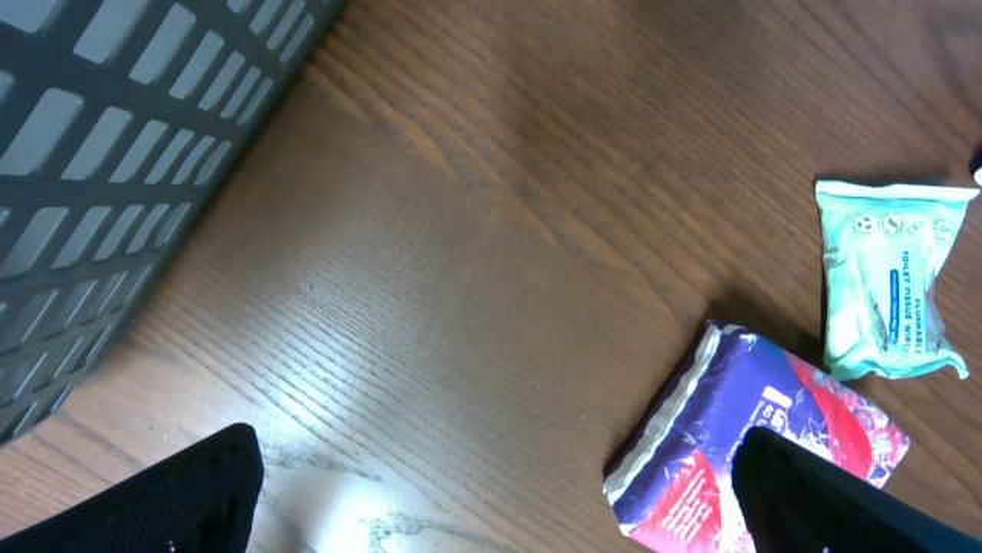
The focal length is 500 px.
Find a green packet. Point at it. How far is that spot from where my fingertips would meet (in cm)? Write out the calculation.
Where the fingertips would meet: pixel (488, 454), depth ≈ 9.5 cm
Green packet: pixel (892, 225), depth ≈ 30.2 cm
Forward = object depth - fingertip depth = 30.2 - 9.5 = 20.7 cm
Right of the fingertips ≈ 24.5 cm
Down from the fingertips ≈ -6.6 cm
Distance = √(forward² + right² + down²) = √(20.7² + 24.5² + (-6.6)²) = 32.7 cm
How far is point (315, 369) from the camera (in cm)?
30.2
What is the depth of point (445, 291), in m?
0.304
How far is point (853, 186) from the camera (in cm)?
31.1
